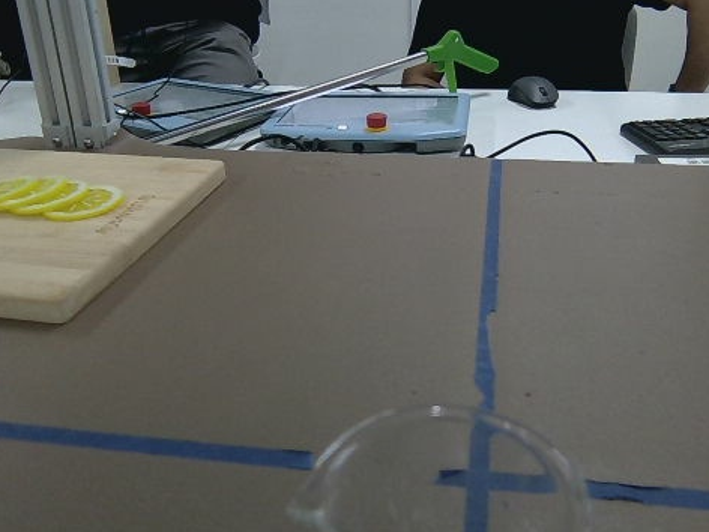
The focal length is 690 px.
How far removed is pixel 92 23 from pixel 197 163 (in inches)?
6.84

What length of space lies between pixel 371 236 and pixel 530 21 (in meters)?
1.095

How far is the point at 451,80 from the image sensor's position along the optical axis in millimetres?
1195

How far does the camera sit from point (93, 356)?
1.241ft

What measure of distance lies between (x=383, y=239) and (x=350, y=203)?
7.1 cm

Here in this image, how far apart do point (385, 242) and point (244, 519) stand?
0.814 ft

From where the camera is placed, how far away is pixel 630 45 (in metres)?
1.515

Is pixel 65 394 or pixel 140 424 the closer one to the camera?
pixel 140 424

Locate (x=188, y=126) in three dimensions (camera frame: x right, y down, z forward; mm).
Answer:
(-232, -195, 974)

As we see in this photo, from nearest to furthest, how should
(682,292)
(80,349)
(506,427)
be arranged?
(506,427)
(80,349)
(682,292)

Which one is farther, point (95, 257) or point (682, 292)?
point (95, 257)

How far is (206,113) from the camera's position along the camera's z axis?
106.3cm

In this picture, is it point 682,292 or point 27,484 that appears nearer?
point 27,484

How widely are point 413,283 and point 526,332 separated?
0.083 meters

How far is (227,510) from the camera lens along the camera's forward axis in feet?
0.924

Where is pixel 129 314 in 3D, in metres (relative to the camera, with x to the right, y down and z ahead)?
(-0.131, 0.028, 0.414)

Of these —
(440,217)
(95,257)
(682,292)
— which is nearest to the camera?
(682,292)

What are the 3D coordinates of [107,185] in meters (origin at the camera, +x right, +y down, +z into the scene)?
(-0.191, -0.062, 0.542)

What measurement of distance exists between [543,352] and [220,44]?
135.9cm

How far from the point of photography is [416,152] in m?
0.961

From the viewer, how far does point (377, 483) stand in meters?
0.189

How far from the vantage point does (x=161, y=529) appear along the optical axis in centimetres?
27.5

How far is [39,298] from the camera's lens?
15.87 inches
